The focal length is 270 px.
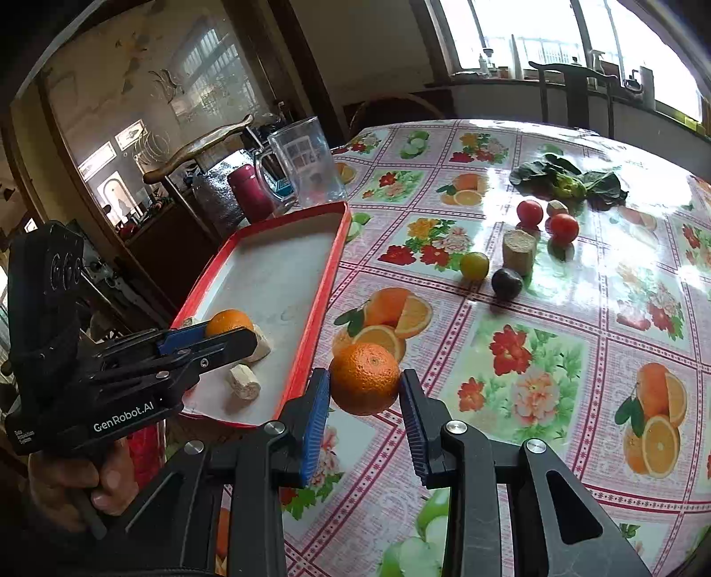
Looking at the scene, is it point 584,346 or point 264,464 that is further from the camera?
point 584,346

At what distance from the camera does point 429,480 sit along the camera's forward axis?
2.56 inches

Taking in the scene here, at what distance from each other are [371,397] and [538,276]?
0.644ft

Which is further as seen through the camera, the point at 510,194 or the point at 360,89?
the point at 360,89

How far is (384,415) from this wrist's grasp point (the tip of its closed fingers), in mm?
64

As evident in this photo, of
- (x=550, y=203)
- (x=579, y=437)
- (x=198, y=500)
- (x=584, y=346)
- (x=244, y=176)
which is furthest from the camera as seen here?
(x=244, y=176)

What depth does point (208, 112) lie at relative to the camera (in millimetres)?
1124

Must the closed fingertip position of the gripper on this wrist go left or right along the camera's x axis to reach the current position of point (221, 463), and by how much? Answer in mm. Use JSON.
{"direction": "left", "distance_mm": 43}

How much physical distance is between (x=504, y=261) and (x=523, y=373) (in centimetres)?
10.9

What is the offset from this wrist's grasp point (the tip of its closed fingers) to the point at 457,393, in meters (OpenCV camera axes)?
(0.063, 0.024, 0.043)

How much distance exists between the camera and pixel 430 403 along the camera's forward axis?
9.4 centimetres

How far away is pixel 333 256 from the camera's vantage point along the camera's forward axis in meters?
0.274

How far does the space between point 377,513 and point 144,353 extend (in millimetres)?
187

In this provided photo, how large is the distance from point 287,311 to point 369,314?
90 mm

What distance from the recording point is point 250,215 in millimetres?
546

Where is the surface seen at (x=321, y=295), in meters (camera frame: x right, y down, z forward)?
(-0.036, -0.009, 0.240)

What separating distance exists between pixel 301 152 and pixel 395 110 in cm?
152.0

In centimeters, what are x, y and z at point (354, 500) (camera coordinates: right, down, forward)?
(-0.5, 12.3, 14.1)

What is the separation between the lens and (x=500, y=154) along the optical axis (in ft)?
1.154

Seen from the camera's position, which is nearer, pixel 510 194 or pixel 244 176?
pixel 510 194

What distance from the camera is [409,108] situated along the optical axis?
4.477 feet

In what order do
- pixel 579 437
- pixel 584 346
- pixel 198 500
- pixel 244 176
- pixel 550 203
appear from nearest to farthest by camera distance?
pixel 198 500 → pixel 579 437 → pixel 584 346 → pixel 550 203 → pixel 244 176

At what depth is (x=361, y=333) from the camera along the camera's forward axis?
23.2 centimetres

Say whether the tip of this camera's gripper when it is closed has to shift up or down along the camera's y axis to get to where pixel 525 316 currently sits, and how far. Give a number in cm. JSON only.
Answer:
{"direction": "up", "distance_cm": 2.8}

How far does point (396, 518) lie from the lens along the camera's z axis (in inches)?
4.97

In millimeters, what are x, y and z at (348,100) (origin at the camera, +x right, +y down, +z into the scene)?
(-100, -1412, 1490)

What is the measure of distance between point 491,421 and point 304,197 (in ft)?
1.273
